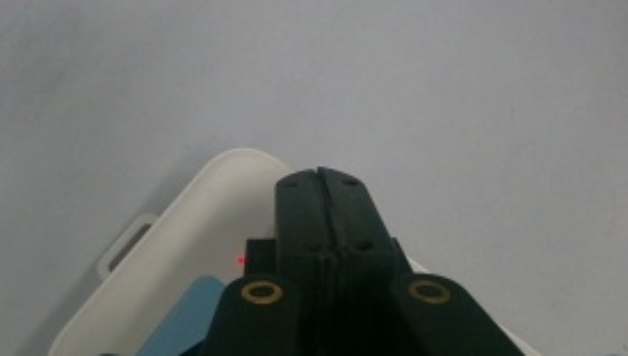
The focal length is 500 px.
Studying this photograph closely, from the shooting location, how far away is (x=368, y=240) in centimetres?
8.2

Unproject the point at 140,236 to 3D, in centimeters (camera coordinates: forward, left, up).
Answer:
(13.5, 4.9, -1.6)

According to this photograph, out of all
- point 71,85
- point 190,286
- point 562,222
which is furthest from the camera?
point 562,222

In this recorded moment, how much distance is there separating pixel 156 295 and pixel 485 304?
0.320ft

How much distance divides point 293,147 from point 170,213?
0.05 metres

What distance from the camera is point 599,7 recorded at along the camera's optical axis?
0.20 meters

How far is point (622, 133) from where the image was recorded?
18.4cm

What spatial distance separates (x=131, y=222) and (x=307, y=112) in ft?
0.21

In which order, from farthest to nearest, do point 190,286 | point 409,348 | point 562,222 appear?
1. point 562,222
2. point 190,286
3. point 409,348

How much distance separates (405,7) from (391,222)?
0.266 ft

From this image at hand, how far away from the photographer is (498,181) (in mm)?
166

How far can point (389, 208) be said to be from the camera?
6.08 inches

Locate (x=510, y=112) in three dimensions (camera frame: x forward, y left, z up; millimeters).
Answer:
(177, -67, 22)

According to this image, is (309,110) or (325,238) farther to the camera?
(309,110)

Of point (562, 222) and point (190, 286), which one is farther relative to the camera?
point (562, 222)

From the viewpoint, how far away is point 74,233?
13.1 cm

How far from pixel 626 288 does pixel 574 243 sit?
0.02 metres

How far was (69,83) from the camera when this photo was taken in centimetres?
14.5

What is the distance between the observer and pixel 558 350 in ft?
0.50

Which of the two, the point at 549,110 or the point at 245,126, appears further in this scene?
the point at 549,110

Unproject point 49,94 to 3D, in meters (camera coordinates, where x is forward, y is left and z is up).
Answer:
(0.143, 0.080, 0.025)

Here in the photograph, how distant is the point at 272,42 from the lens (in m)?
0.17

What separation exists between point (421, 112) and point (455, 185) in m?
0.03
